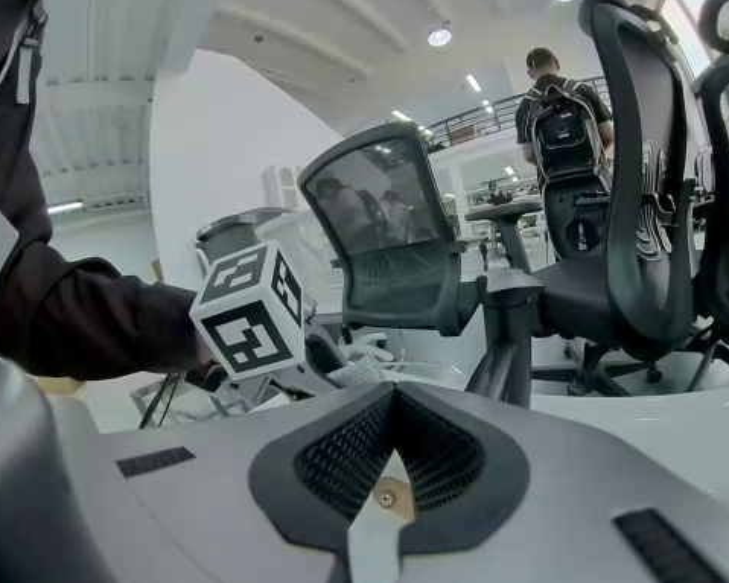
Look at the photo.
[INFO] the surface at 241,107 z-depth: 204.2 centimeters
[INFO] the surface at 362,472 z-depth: 8.4 centimeters
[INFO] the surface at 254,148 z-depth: 224.3 centimeters
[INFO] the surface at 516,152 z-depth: 382.8 centimeters
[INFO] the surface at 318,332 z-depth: 26.7 centimeters
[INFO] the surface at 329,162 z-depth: 60.1 centimeters
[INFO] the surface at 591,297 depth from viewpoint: 34.6 centimeters
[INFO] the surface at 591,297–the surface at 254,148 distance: 304.5 centimeters
